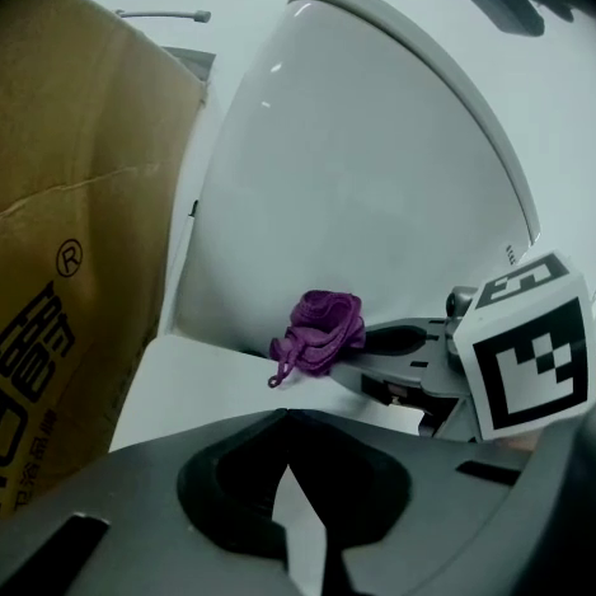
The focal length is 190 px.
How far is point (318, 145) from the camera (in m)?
0.10
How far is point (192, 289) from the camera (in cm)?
16.8
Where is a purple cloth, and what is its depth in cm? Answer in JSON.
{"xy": [325, 322], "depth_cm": 16.1}
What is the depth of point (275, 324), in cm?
19.6
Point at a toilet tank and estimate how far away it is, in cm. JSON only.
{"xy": [365, 170], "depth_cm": 10.6}
